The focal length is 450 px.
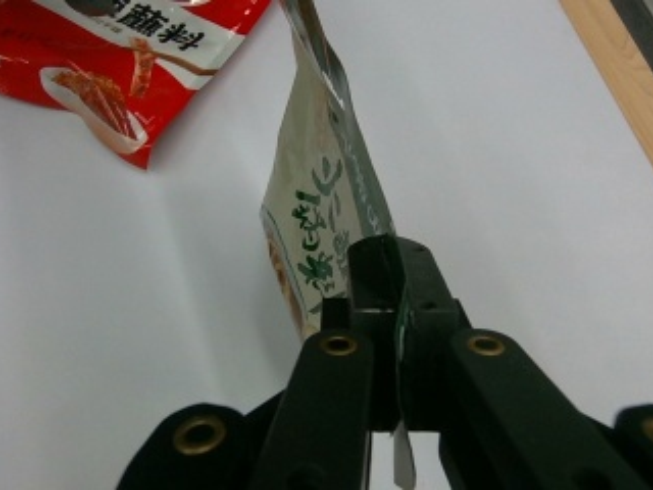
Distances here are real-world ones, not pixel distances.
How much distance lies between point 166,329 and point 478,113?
266mm

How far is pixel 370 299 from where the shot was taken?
0.276ft

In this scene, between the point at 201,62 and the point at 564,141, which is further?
the point at 564,141

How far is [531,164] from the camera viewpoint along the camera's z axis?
0.326 metres

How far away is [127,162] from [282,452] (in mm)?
260

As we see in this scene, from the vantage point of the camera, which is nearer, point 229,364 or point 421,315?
point 421,315

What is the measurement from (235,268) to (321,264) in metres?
0.125

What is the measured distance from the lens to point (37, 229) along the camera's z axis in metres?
0.256

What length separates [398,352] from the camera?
8.0cm

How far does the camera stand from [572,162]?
33.3 cm

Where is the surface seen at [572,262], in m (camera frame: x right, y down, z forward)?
(0.175, 0.012, 0.306)

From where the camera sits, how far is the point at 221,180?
28.3 cm

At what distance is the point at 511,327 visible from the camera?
283mm

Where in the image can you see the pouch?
[323, 215]

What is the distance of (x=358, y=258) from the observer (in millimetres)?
97

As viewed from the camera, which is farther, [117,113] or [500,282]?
[500,282]

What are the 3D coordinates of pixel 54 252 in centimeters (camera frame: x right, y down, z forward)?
(-15.2, 0.4, 25.4)

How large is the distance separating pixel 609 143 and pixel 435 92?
0.149m
